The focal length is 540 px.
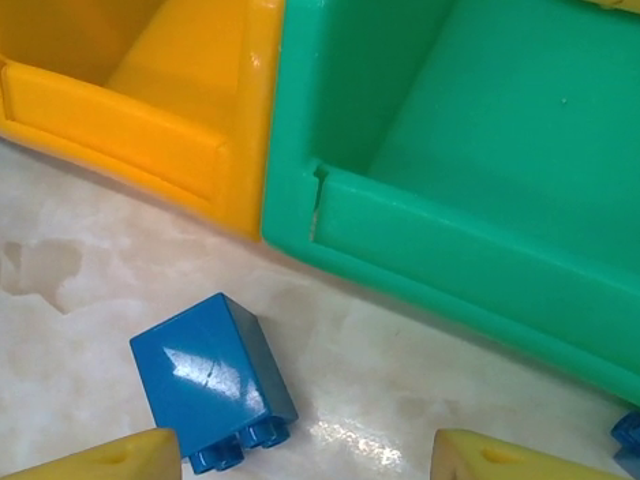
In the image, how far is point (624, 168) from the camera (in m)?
0.17

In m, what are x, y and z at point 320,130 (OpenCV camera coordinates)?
(0.000, -0.027, 0.132)

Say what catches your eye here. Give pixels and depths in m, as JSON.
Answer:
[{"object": "glossy table", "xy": [29, 318], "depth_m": 0.203}]

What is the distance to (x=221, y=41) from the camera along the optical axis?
224mm

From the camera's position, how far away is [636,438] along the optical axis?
0.432 ft

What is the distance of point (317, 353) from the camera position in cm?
17.6

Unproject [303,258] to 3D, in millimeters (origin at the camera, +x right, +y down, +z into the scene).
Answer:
(-5, 5, 146)

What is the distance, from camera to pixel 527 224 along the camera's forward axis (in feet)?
0.55

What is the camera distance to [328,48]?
0.395ft

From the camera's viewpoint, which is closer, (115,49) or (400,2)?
(400,2)

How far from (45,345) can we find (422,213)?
15.2cm

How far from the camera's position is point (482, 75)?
19.5 cm

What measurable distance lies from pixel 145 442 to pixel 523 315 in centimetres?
8.8

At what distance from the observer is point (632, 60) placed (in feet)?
0.60

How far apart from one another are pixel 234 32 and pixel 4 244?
0.427 ft

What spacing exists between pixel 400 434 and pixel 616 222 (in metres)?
0.09

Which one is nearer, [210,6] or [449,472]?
[449,472]
